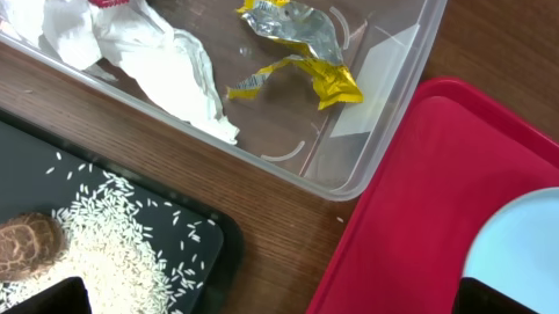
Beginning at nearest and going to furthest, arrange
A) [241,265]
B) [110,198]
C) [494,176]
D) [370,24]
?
[110,198] < [241,265] < [370,24] < [494,176]

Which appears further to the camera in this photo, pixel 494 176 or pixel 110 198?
pixel 494 176

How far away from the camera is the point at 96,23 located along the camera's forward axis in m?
0.27

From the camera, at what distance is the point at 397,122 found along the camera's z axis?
0.22 m

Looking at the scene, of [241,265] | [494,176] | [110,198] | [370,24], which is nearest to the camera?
[110,198]

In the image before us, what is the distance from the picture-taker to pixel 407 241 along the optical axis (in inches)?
12.82

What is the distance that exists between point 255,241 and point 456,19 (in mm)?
278

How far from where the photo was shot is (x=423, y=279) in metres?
0.33

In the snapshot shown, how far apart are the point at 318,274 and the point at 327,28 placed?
0.19 m

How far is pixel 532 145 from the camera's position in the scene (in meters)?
0.36

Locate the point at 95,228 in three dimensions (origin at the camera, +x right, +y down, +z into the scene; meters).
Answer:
(-0.132, 0.052, 0.267)

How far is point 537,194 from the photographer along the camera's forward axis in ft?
1.15

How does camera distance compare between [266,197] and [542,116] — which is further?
[542,116]

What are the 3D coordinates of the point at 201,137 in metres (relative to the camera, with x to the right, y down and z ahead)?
(-0.056, -0.014, 0.267)

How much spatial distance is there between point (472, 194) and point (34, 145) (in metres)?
0.36

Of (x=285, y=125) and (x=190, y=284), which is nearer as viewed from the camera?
(x=190, y=284)

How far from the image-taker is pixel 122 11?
0.902ft

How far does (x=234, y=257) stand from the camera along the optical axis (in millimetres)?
290

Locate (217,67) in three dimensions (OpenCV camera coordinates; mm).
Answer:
(-49, -71, 299)

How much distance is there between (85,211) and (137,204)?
3.6 centimetres

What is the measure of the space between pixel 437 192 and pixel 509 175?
3.13 inches

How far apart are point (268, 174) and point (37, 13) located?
0.608 feet

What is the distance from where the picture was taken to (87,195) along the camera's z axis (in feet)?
0.88
